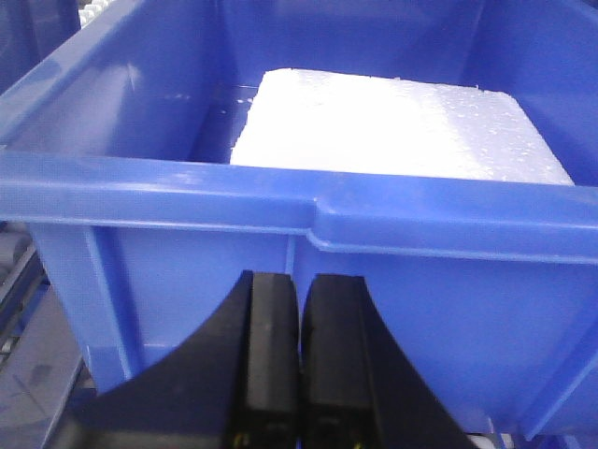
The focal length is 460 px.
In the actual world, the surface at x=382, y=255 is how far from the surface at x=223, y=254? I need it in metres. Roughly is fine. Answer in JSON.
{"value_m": 0.06}
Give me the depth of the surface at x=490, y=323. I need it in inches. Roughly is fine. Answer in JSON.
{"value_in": 8}
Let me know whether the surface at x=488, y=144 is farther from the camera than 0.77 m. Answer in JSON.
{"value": false}
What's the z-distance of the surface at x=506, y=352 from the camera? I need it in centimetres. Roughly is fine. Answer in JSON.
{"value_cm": 21}
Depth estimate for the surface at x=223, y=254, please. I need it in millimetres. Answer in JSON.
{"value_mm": 173}
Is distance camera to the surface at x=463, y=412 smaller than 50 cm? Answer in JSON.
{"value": true}
